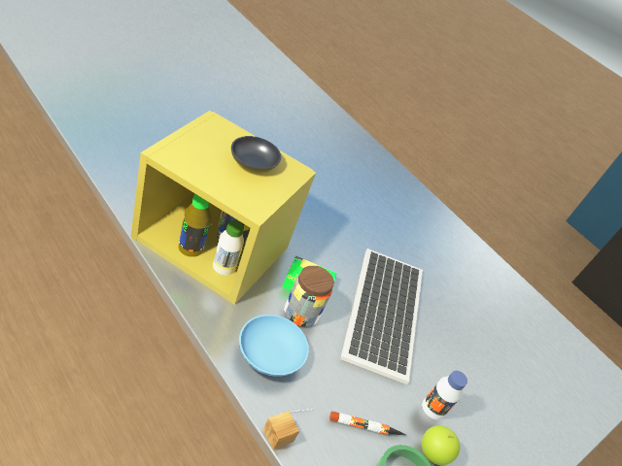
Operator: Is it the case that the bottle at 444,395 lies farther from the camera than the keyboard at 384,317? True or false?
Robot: false
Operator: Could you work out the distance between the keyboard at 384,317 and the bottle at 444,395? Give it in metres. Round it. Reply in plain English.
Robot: A string stretched from the keyboard at 384,317 to the bottle at 444,395 would measure 0.21 m.
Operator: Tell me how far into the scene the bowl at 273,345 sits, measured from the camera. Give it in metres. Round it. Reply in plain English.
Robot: The depth of the bowl at 273,345 is 1.05 m.
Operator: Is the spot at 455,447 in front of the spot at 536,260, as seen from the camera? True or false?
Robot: true
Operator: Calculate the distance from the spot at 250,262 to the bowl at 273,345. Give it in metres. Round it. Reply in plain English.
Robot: The Euclidean distance from the spot at 250,262 to the bowl at 273,345 measures 0.15 m.
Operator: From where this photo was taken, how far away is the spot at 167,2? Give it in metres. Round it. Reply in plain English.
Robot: Looking through the camera, the spot at 167,2 is about 1.86 m away.
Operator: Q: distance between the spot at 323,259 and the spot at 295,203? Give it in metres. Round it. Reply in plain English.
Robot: The actual distance between the spot at 323,259 and the spot at 295,203 is close to 0.20 m.
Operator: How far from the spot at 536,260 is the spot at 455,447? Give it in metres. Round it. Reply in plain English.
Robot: Straight-line distance, the spot at 455,447 to the spot at 536,260: 1.95 m.
